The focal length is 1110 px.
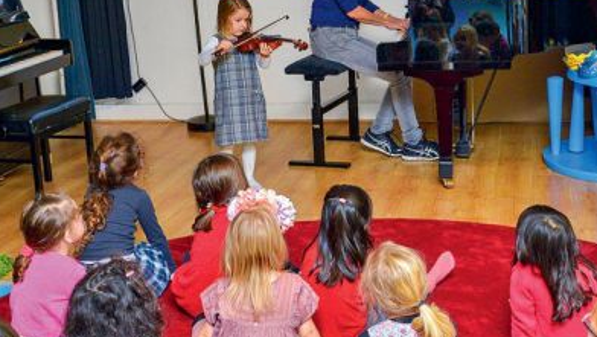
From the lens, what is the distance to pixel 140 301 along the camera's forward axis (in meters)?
2.97

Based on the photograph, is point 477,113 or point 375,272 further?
point 477,113

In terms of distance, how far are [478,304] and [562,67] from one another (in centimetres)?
307

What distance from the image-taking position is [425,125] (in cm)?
712

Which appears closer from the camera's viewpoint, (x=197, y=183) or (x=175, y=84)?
(x=197, y=183)

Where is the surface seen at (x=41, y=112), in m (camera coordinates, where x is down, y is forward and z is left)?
(-0.30, 5.88, 1.36)

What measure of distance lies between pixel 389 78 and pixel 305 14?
4.22 feet

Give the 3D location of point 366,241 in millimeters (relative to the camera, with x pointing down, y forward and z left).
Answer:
(240, 3653, -222)

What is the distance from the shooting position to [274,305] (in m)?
3.34

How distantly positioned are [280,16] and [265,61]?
1.86 meters

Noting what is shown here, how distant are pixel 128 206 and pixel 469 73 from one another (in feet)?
6.91

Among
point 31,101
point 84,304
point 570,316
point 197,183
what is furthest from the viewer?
point 31,101

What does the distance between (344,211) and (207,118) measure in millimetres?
3952

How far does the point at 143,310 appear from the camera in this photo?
9.73 feet

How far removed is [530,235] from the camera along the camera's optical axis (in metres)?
3.44

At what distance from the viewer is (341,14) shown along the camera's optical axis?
615 cm

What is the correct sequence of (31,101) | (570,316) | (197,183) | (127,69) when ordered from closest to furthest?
1. (570,316)
2. (197,183)
3. (31,101)
4. (127,69)

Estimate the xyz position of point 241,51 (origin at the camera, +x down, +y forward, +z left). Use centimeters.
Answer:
(-58, 549, 28)

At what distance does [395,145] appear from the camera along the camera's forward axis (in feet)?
21.1

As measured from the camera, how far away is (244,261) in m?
3.34

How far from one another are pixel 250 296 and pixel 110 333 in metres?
0.55

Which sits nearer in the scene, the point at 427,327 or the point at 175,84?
the point at 427,327

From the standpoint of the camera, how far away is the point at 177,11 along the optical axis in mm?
7563
